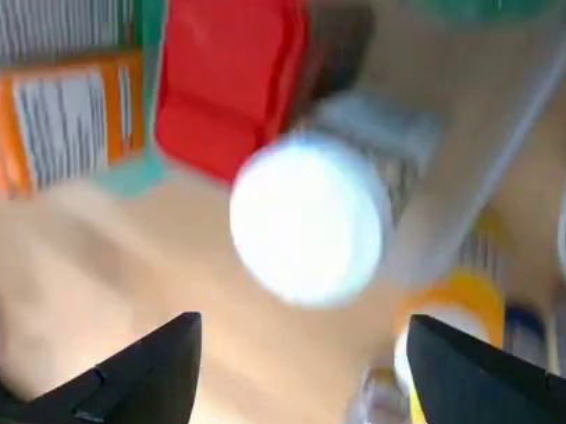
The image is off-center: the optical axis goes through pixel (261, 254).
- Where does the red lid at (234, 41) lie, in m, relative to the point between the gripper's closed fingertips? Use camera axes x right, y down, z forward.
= (-0.018, -0.084, 0.026)
